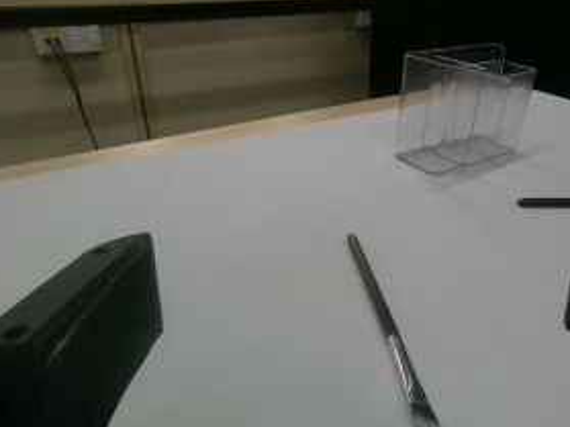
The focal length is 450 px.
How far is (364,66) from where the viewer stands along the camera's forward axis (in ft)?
6.167

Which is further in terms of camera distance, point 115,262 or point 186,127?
point 186,127

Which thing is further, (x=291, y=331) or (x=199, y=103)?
(x=199, y=103)

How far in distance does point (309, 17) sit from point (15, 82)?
982mm

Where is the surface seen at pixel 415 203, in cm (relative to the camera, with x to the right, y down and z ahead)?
(10.9, -0.8, 36.1)

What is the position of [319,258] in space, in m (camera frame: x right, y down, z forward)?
(0.024, 0.030, 0.298)

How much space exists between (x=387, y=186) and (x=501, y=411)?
22.8cm

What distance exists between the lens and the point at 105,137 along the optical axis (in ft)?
4.799

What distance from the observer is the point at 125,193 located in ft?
1.255

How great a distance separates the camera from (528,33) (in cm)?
106.5

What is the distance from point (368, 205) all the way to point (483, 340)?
0.155 metres

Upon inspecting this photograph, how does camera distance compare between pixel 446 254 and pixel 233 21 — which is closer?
pixel 446 254

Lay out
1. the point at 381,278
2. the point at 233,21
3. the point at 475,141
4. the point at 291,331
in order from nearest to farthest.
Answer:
the point at 291,331, the point at 381,278, the point at 475,141, the point at 233,21

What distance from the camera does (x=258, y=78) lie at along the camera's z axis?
1.649 m

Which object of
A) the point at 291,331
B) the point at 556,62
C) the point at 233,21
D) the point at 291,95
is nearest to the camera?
the point at 291,331

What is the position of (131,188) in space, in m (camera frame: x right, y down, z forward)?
(-0.130, -0.021, 0.390)

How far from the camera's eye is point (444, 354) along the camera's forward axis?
0.222 metres

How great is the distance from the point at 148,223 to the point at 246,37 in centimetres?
137.0

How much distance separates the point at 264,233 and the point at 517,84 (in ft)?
0.935

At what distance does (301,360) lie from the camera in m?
0.222

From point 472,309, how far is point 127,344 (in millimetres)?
221

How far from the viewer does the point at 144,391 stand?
209mm

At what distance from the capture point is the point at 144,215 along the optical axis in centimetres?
34.9
